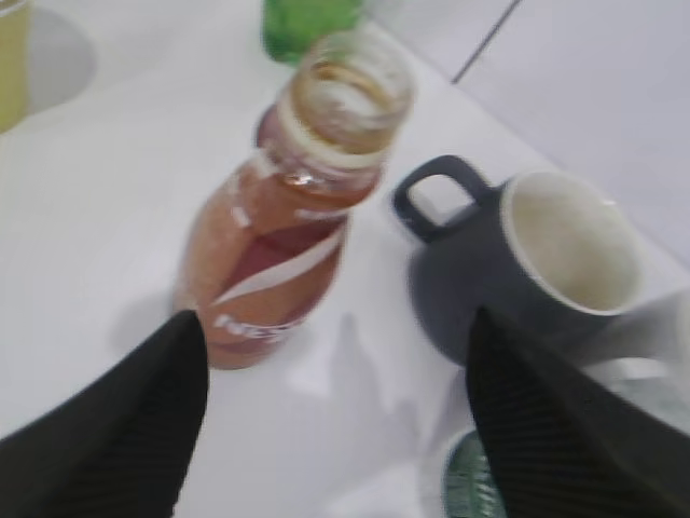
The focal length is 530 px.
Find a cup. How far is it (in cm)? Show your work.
Pixel: (542, 253)
Endpoints: (410, 267), (631, 230)
Span in the image = sqrt((631 - 410)^2 + (267 - 230)^2) = 224 px
Actual span: about 12.1 cm
Distance from the camera = focal length * actual span / span in the image = 530 * 12.1 / 224 = 28.6 cm
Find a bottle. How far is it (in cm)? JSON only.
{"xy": [262, 258], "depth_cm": 17.8}
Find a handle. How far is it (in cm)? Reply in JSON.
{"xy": [449, 166], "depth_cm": 29.6}
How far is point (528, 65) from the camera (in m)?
0.432
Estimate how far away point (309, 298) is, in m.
0.201
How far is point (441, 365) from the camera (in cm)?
29.4
